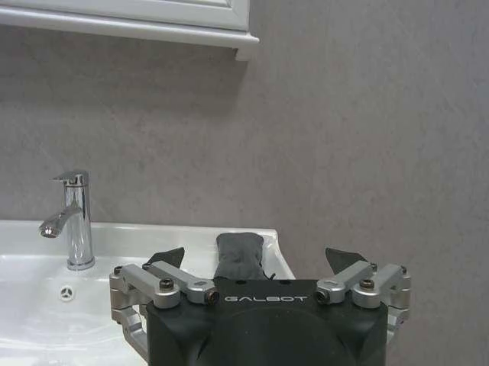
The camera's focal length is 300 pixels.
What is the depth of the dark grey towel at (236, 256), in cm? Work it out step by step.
True span: about 8.1 cm
Edge pixels: (218, 256), (261, 256)
Apparent span = 261 - 218 = 43 px
Depth = focal length * true span / apparent span = 300 * 8.1 / 43 = 56.5 cm
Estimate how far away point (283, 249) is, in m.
0.70
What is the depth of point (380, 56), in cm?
63.1
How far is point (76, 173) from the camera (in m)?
0.54
